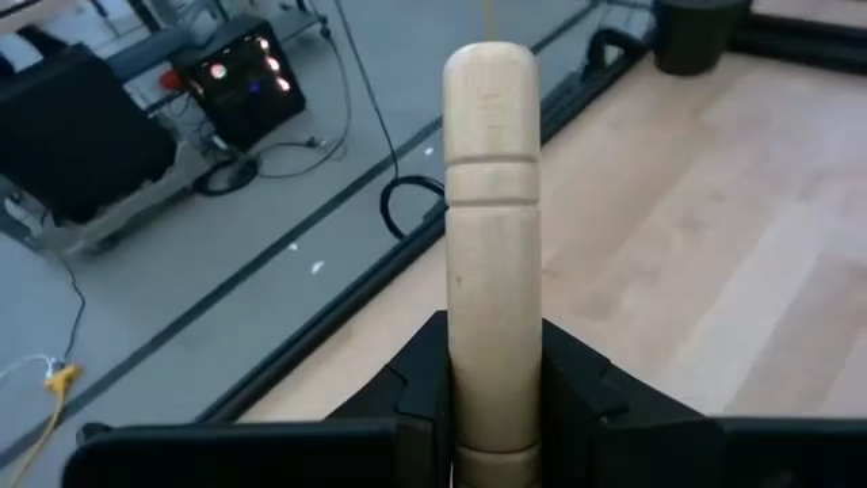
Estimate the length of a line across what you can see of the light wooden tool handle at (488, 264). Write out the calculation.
Real size ≈ 1.6 cm
Edge pixels: (447, 265), (539, 264)
Size in the image = √((539 - 447)² + (265 - 264)²) = 92 px
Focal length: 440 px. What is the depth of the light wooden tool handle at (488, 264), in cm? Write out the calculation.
Depth = focal length × real size / size in the image = 440 × 1.6 / 92 = 7.7 cm
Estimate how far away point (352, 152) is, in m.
2.13
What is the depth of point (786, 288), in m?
0.38
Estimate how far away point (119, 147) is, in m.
1.92
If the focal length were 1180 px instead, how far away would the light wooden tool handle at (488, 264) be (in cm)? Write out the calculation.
Depth = focal length × real size / size in the image = 1180 × 1.6 / 92 = 20.5 cm
